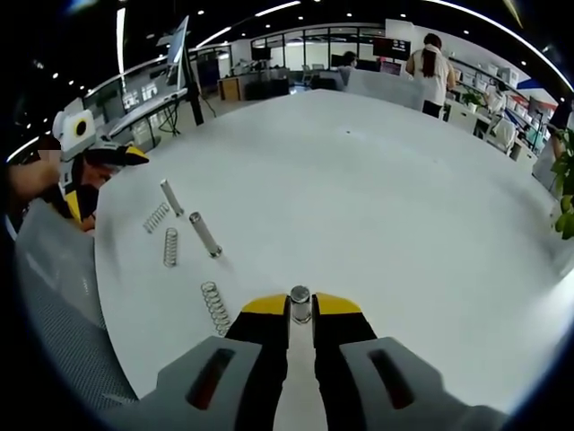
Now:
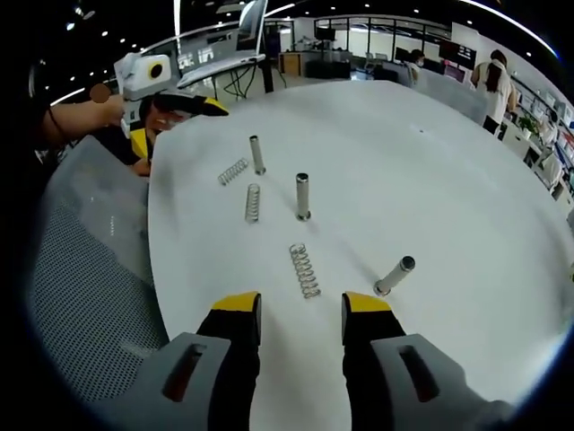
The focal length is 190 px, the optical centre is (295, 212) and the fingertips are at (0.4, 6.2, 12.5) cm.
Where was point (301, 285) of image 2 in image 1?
[214, 323]
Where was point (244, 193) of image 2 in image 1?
[163, 238]
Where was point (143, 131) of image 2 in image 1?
[74, 194]
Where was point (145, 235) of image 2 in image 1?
[97, 288]
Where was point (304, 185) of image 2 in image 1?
[198, 224]
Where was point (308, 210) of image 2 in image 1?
[217, 246]
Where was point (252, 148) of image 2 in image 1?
[165, 193]
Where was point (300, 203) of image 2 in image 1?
[204, 241]
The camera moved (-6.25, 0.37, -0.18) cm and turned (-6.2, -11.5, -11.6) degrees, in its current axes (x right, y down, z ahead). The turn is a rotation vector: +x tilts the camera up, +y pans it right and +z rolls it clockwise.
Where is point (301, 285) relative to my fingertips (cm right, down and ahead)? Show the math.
In image 1: (214, 323)
Lens distortion: too large to triangulate
Depth by eye ≈ 16.5 cm
Right of the camera ≈ 0.6 cm
Down from the camera ≈ 6.7 cm
Offset = (right, down, depth) - fingertips = (0.6, 6.7, 16.5) - (0.4, 6.2, 12.5) = (0.2, 0.5, 4.0) cm
Between the fingers? no
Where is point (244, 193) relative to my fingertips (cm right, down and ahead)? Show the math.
In image 1: (163, 238)
Lens distortion: too large to triangulate
Depth by eye ≈ 24.7 cm
Right of the camera ≈ -6.8 cm
Down from the camera ≈ -2.5 cm
Offset = (right, down, depth) - fingertips = (-6.8, -2.5, 24.7) - (0.4, 6.2, 12.5) = (-7.2, -8.7, 12.2) cm
Between the fingers? no
